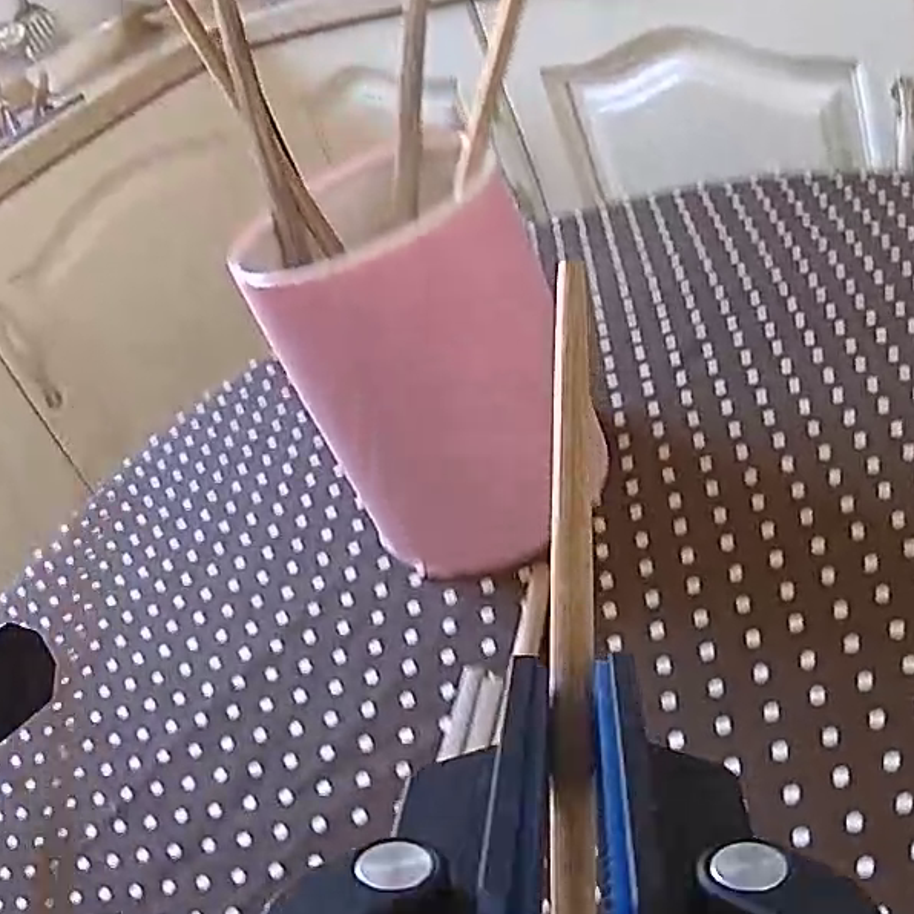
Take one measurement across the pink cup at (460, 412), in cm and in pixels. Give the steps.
Actual size ≈ 13.5 cm
Endpoints: (338, 167), (533, 558)
Apparent size = sqrt((533 - 338)^2 + (558 - 167)^2) = 437 px
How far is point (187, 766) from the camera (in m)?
0.255
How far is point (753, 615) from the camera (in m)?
0.240
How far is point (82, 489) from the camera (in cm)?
97.9
